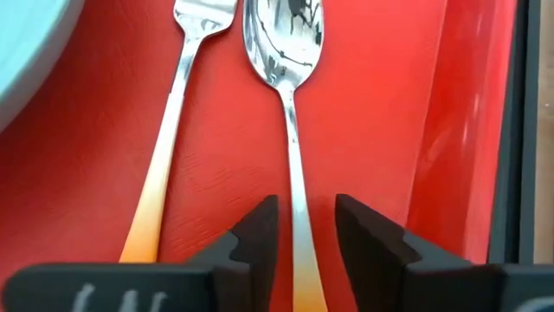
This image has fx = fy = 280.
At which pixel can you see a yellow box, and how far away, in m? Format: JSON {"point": null, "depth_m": null}
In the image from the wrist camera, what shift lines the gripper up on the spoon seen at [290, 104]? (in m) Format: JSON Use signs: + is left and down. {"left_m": 0.006, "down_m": -0.035}
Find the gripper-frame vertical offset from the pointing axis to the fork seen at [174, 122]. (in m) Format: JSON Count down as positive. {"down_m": -0.030}
